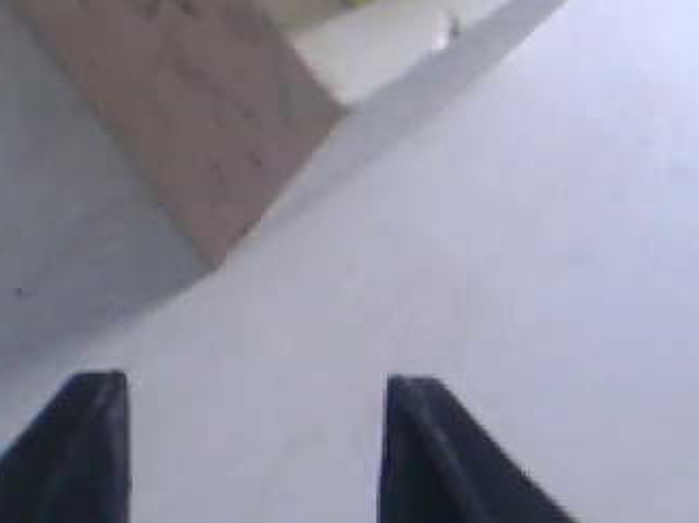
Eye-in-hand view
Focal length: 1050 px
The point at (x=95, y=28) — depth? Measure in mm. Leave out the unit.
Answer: 166
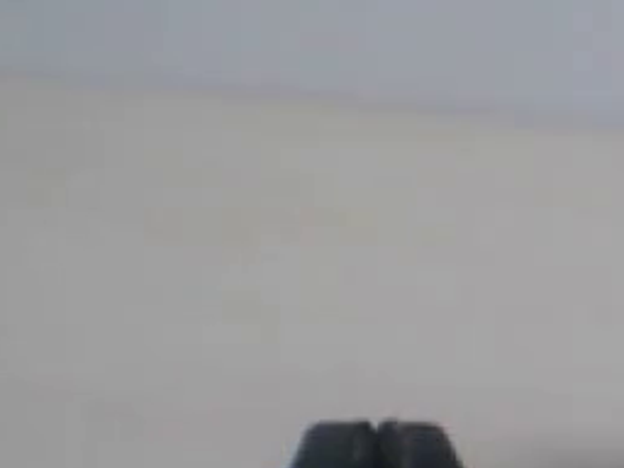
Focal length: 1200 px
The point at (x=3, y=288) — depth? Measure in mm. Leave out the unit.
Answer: 516
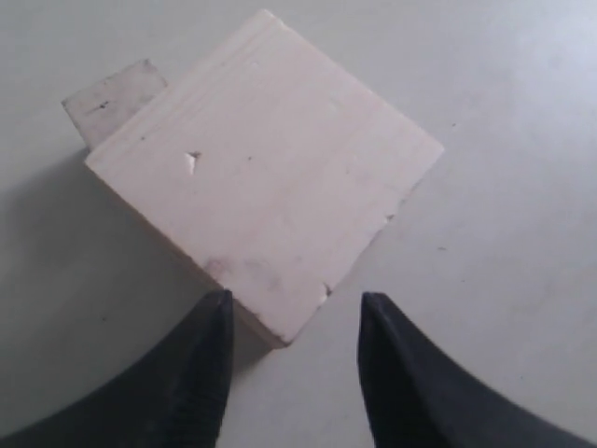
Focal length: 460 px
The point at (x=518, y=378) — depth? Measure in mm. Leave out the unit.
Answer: 205
